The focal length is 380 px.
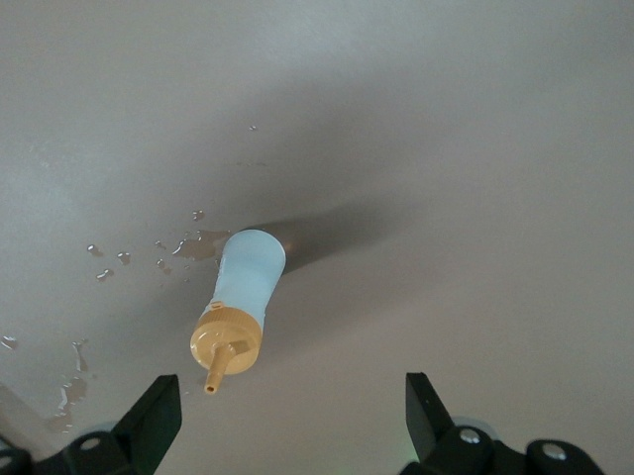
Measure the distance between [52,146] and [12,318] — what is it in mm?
240

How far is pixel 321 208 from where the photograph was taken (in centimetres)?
42.0

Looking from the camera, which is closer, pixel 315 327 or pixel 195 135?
pixel 195 135

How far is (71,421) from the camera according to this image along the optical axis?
1.809 ft

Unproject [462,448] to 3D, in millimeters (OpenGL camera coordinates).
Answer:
(37, -54, -98)

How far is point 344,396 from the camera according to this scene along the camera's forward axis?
534mm

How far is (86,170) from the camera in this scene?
40.1 cm

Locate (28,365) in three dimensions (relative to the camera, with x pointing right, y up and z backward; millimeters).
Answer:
(-389, -170, -508)

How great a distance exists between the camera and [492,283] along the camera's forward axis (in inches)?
18.12

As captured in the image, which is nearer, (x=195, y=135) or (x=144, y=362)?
(x=195, y=135)

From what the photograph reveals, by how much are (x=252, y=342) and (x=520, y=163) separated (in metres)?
0.326

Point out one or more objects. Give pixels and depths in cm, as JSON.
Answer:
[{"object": "sauce", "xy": [240, 302], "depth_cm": 31.4}]

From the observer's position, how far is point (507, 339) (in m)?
0.496

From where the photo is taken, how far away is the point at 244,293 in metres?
0.327

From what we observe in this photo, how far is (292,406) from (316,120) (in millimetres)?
391

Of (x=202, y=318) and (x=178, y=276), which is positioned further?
(x=178, y=276)

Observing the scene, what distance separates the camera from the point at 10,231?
16.84 inches

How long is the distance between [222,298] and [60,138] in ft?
0.813
